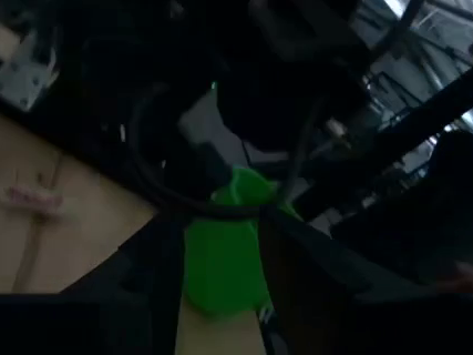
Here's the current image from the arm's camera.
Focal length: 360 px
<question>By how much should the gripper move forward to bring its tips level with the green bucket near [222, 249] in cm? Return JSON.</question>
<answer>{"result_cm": 22.6}</answer>
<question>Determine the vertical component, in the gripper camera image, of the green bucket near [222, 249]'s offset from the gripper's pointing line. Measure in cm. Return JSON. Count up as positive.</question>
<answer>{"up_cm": -16.3}</answer>
